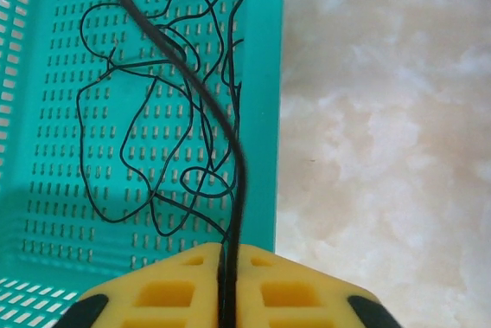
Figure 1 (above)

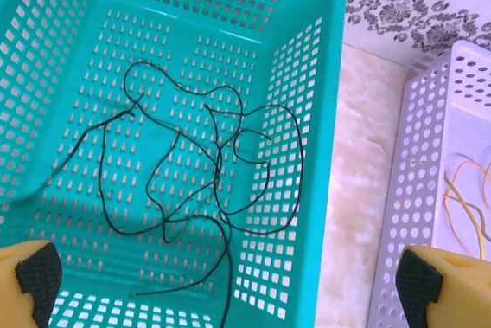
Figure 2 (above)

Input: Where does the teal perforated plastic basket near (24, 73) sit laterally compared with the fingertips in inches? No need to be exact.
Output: 6 inches left.
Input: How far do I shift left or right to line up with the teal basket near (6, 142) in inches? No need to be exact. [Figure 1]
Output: 7 inches left.
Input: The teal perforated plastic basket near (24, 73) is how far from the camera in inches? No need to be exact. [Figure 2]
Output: 10 inches.
